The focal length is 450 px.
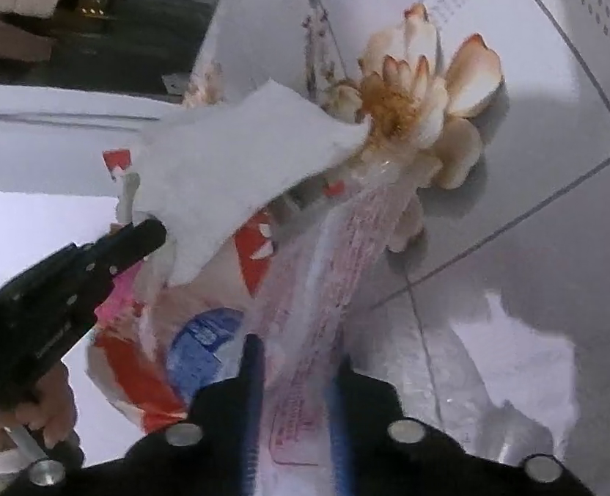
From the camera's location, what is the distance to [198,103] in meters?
0.387

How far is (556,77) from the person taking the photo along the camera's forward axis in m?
0.095

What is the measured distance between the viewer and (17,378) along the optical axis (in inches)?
8.27

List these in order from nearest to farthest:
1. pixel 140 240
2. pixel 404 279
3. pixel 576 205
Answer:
pixel 576 205 → pixel 404 279 → pixel 140 240

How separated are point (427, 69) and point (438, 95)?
0.038 ft

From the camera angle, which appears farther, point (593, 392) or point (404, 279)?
point (404, 279)

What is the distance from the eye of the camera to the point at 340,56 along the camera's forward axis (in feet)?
0.596

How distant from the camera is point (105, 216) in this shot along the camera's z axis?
4.775ft

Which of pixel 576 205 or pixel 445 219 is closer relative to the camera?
pixel 576 205

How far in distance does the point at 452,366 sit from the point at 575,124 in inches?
3.00

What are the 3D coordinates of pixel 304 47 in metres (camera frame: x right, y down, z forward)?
(0.000, -0.100, 0.211)

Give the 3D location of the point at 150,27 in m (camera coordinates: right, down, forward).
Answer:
(-0.872, -1.251, 2.245)

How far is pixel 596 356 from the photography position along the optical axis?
3.36 inches

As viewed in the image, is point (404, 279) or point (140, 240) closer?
point (404, 279)

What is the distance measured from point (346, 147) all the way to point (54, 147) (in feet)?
4.857

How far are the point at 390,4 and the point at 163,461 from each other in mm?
163

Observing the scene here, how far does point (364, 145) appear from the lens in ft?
0.559

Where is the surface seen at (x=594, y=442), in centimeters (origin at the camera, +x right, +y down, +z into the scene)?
(6.7, 4.5, 8.2)

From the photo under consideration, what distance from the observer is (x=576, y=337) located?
9.1 centimetres

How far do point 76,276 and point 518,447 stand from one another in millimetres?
240

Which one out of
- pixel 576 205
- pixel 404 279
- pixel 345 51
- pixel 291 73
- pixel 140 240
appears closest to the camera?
pixel 576 205

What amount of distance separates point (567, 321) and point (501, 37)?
7.8 cm

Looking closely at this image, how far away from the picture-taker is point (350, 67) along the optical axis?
0.175 m
